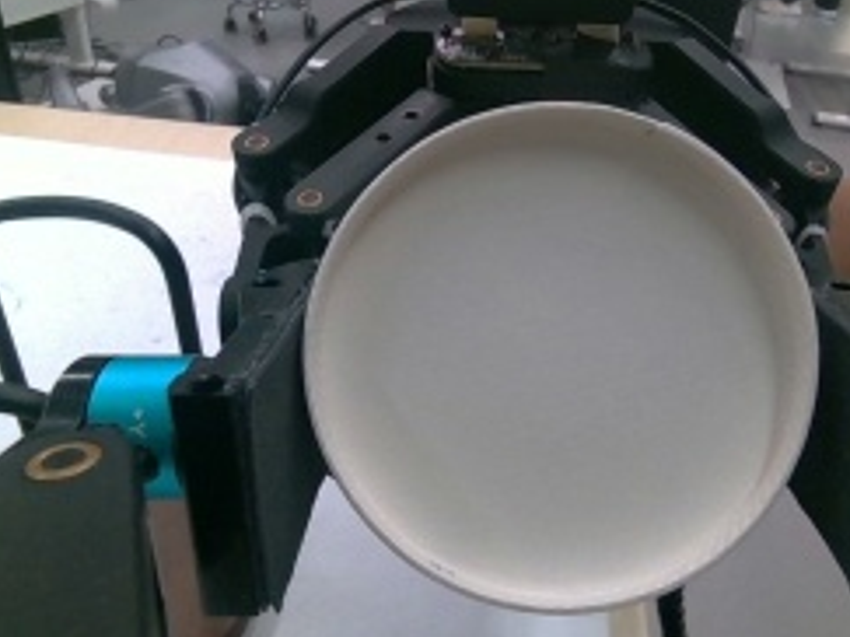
The estimated width of the white paper cup located at (x=564, y=348) is 5.3 cm.
